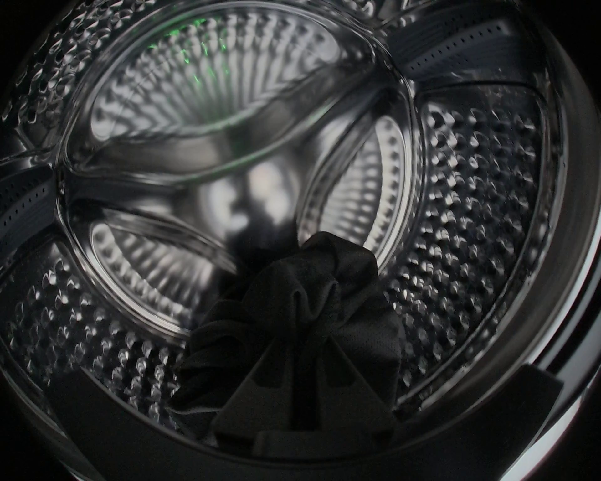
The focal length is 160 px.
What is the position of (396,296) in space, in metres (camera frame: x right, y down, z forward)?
(0.171, 0.100, 0.253)

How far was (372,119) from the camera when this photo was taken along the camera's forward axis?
15.9cm

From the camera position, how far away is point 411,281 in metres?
0.24

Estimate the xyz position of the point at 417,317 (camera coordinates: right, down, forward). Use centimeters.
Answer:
(18.5, 12.1, 20.6)

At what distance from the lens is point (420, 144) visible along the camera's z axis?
18.6 centimetres

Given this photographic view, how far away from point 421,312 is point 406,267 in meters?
0.08

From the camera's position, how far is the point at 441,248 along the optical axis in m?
0.20

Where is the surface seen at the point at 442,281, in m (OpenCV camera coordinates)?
(0.209, 0.061, 0.185)

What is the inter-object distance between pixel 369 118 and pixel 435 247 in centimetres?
20.6

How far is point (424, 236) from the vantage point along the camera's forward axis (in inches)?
8.85

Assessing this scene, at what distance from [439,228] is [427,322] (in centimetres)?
14.2

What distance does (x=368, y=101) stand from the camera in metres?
0.14

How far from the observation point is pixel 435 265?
0.663 feet

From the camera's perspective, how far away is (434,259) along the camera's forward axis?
0.20 meters

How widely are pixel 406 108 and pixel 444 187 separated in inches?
4.88

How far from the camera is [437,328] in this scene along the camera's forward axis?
0.556ft

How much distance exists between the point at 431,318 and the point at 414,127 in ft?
0.92

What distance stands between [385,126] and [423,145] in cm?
7.1
